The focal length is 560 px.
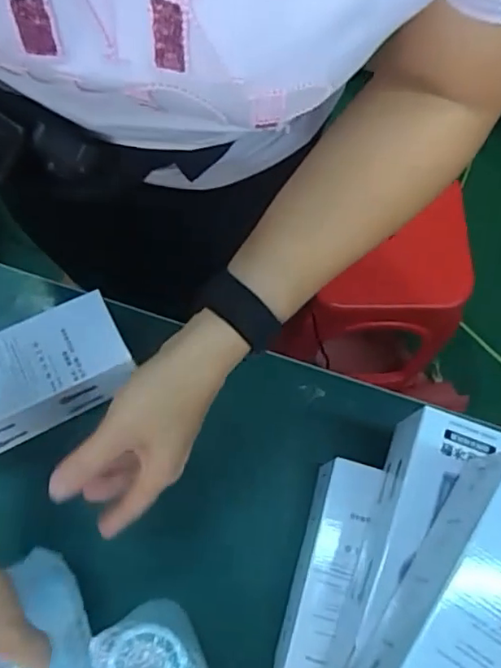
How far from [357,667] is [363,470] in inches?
5.88

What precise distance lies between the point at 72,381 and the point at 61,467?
12.1 centimetres

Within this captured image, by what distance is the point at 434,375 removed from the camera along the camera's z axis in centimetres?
130.2

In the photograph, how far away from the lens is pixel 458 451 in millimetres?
381

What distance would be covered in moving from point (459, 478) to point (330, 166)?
0.724ft

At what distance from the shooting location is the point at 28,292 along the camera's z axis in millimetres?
556

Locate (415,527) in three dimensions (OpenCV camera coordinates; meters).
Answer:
(0.107, 0.126, 0.363)

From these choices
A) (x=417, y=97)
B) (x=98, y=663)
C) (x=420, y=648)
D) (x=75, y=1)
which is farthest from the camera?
(x=98, y=663)

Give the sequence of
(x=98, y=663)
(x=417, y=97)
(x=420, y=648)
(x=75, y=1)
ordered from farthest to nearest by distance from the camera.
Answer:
(x=98, y=663)
(x=417, y=97)
(x=420, y=648)
(x=75, y=1)

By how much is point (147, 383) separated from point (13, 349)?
0.173 meters

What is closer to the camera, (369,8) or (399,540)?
(369,8)

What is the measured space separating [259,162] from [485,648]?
37.9 cm

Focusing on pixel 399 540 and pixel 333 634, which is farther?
pixel 333 634

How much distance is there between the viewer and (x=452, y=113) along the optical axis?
1.097 ft

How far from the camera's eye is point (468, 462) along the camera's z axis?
377mm

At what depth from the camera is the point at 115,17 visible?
8.31 inches

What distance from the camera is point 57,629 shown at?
1.346 feet

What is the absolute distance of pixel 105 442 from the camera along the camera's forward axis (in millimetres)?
341

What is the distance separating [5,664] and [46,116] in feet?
1.238

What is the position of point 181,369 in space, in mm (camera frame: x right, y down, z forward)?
(-43, 23, 347)

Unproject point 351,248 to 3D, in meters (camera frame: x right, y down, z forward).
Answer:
(0.062, -0.052, 0.352)

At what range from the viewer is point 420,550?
0.357m
